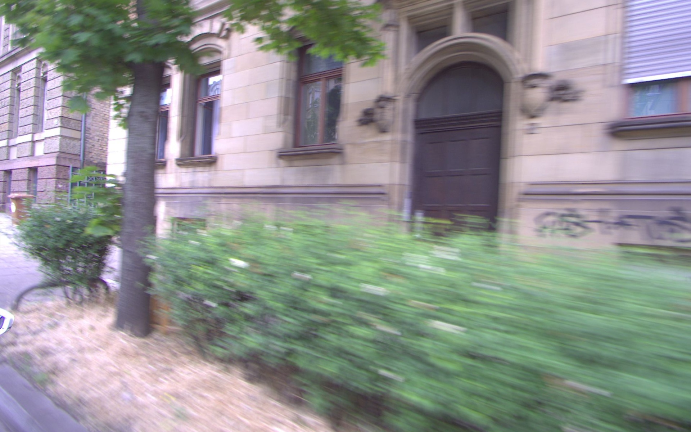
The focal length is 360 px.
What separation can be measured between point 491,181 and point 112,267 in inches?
254

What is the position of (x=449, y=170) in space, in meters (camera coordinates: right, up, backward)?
(1.45, 0.75, -5.05)

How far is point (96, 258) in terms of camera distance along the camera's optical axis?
3.87 meters

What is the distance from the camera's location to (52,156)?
35.8 feet

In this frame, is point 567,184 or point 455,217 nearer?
point 567,184

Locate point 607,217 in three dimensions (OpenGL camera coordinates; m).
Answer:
(2.70, 0.08, -3.68)

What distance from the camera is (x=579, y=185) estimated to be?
3906mm

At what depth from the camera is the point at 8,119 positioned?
13.2 m

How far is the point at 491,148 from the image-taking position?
4740 millimetres

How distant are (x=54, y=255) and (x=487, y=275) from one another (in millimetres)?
4917

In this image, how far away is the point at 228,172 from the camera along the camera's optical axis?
6.90 metres

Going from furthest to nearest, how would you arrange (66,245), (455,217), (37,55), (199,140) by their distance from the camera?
(199,140) → (455,217) → (66,245) → (37,55)

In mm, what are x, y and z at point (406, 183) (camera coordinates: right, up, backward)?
(868, 598, -5168)

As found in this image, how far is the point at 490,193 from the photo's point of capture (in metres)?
4.74

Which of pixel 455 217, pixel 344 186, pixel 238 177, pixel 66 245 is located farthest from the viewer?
pixel 238 177

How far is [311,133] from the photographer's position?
6.69 metres

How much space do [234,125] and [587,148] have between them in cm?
573

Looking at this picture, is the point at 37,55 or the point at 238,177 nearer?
the point at 37,55

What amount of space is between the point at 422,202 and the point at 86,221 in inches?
162

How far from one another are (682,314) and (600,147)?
183 centimetres

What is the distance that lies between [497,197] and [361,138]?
6.90 ft

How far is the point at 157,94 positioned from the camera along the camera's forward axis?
3072mm
